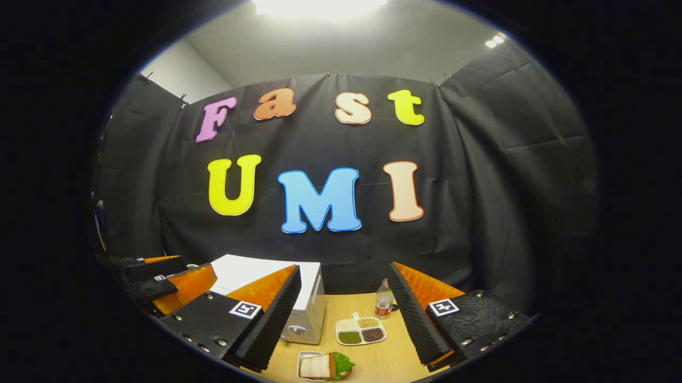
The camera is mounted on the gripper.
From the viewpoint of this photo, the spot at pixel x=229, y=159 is 0.688 metres away.
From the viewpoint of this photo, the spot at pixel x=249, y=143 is 0.705 metres away.
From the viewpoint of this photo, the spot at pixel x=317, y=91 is 0.756 metres away.
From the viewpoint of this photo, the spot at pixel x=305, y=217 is 0.709 metres away.
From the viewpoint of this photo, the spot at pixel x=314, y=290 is 0.424 metres away.
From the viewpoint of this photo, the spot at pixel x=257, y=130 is 0.711 metres away.
